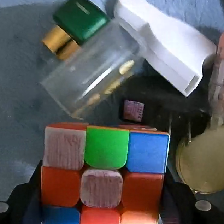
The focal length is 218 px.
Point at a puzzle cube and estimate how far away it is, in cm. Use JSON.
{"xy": [104, 180], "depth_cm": 8.6}
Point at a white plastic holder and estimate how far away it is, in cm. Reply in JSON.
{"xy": [166, 49], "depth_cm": 12.3}
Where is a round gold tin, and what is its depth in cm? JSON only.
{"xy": [209, 159], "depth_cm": 13.5}
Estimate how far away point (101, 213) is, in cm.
8.7
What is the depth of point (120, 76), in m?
0.13
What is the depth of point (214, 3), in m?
0.16
